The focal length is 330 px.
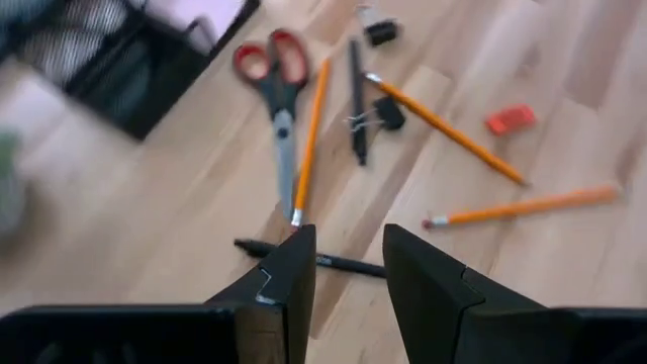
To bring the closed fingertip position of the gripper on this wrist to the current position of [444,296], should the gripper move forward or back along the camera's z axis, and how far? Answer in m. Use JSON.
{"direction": "back", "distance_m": 0.046}

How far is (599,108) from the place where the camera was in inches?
12.94

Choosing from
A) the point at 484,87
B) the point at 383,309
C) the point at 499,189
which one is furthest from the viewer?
the point at 484,87

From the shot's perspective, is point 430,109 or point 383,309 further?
point 430,109

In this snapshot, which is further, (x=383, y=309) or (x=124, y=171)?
(x=124, y=171)

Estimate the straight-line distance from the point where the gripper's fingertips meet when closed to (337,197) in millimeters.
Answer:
192

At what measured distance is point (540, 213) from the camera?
0.974 feet

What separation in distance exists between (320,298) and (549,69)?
33.1 centimetres

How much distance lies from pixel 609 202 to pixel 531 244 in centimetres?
8.8

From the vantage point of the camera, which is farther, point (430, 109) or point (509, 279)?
point (430, 109)

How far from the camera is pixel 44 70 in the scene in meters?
0.31

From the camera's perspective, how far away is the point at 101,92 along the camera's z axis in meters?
0.32

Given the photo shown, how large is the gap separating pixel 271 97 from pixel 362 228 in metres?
0.15

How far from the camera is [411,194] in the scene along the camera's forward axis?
0.30 m

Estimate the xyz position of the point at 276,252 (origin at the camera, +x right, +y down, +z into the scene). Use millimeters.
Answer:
(-12, 17, 82)

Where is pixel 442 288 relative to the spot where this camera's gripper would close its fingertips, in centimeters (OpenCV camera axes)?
(1.3, 0.2, -4.5)

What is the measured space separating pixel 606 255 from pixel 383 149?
217 millimetres

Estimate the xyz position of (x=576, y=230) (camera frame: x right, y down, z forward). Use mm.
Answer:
(227, 41, 293)

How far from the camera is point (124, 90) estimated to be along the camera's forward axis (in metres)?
0.32

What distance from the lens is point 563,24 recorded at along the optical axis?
360 millimetres

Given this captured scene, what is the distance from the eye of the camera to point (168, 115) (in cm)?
32.1

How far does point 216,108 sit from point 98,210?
143 millimetres

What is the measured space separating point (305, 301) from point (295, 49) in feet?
1.03

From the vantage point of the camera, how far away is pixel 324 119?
32.3 centimetres

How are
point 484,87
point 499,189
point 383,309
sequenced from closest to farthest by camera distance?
point 383,309 → point 499,189 → point 484,87

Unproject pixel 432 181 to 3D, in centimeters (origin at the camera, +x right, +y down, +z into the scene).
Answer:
(9.9, -0.3, 30.6)

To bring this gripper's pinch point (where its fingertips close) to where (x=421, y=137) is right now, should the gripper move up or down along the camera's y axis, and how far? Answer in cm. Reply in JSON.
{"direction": "up", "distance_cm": 6.6}
